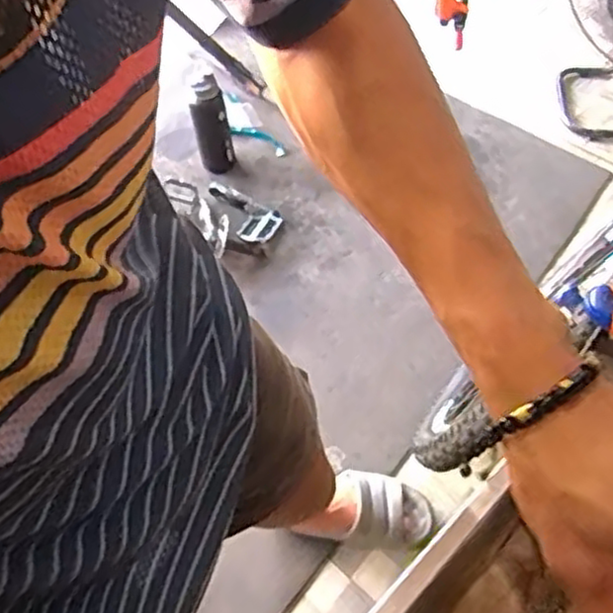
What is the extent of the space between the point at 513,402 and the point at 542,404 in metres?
0.01

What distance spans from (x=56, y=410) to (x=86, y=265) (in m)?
0.07

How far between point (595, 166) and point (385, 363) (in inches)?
34.34

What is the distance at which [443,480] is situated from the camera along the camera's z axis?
139.9 cm

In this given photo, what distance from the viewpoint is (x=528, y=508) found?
318mm

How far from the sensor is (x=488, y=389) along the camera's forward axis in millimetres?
320

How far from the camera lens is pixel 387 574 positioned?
129.3cm

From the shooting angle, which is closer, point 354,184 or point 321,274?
point 354,184

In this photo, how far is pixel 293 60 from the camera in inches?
13.97

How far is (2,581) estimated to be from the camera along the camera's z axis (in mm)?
344

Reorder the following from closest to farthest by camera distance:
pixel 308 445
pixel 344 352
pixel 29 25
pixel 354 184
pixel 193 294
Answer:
pixel 29 25
pixel 354 184
pixel 193 294
pixel 308 445
pixel 344 352

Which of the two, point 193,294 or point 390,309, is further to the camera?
point 390,309

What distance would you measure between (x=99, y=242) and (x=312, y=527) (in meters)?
1.08

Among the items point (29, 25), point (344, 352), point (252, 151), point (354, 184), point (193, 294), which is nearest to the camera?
point (29, 25)

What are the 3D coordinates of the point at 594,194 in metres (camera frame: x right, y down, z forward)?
(0.761, -0.299, 1.802)

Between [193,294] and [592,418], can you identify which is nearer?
[592,418]

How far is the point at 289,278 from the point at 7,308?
1383 mm

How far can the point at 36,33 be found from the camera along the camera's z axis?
0.21 meters

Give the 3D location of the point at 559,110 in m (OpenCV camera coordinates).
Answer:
(0.773, -0.600, 2.047)

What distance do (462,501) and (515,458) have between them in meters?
1.13

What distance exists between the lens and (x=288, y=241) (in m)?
1.71

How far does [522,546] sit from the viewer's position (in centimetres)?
43.2

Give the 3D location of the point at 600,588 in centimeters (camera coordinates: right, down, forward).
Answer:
(12.1, 11.3, 30.6)
